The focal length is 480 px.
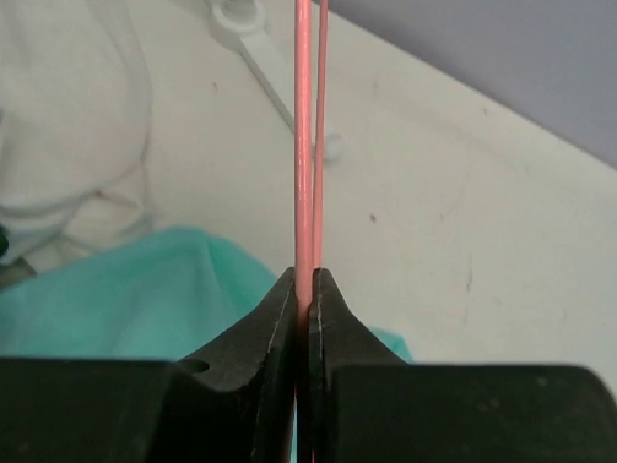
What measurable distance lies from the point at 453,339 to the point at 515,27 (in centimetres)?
32.7

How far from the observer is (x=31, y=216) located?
317 millimetres

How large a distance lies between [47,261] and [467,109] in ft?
1.48

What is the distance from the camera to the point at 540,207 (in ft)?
1.68

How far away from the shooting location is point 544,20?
1.527 feet

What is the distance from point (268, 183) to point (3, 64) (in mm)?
224

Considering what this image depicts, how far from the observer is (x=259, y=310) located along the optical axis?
10.7cm

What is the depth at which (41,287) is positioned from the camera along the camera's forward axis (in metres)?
0.35

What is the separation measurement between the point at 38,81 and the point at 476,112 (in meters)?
0.44

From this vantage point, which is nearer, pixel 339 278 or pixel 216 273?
pixel 216 273

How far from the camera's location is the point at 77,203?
35.4 centimetres

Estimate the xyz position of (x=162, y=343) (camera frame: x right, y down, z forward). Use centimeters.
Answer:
(-10.0, 7.7, 33.3)

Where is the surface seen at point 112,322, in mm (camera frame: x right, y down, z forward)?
(-138, 64, 343)

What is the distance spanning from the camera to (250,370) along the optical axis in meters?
0.07

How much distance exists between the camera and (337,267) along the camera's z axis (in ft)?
1.45

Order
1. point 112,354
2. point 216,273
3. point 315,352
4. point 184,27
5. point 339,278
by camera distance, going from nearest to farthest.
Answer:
point 315,352, point 112,354, point 216,273, point 339,278, point 184,27

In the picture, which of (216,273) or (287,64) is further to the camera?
(287,64)

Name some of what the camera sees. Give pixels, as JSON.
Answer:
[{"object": "thin pink hanger", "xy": [304, 98]}]
